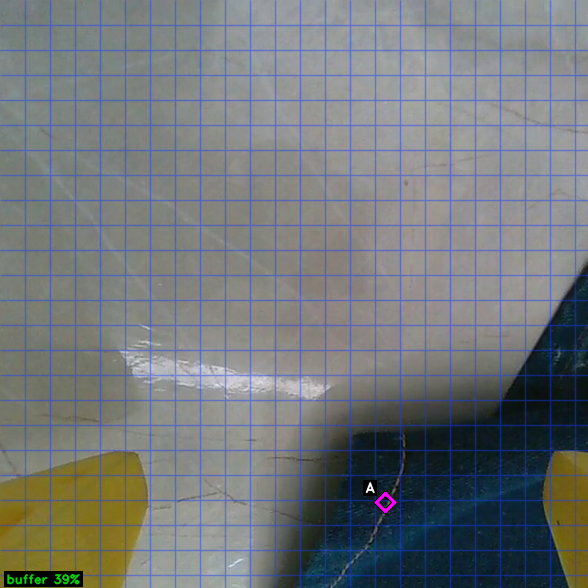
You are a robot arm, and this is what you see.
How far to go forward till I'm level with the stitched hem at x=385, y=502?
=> 1.6 centimetres.
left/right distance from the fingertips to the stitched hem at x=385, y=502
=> 1.0 centimetres to the right.
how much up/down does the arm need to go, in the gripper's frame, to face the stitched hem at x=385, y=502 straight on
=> 2.6 centimetres down.
